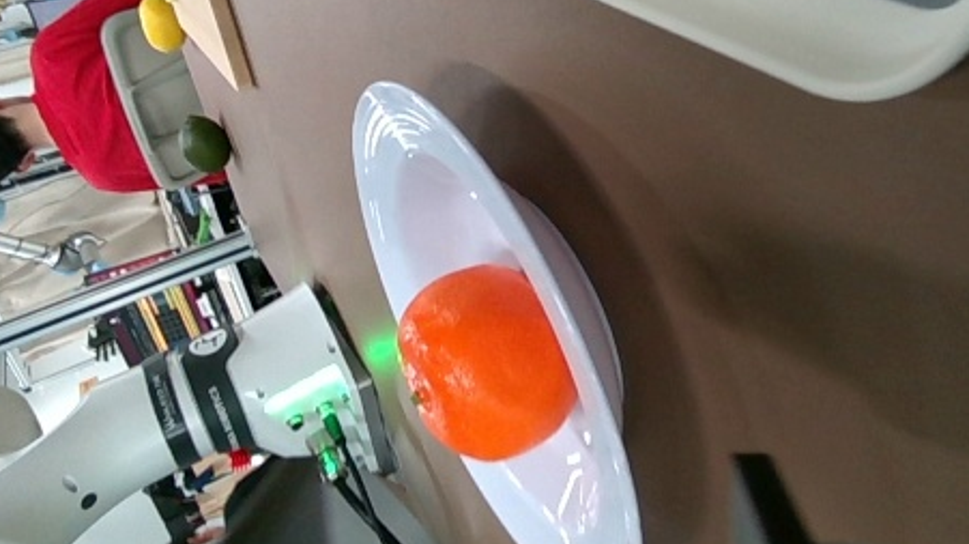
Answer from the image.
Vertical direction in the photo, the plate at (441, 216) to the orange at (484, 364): down.
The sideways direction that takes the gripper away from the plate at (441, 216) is right.
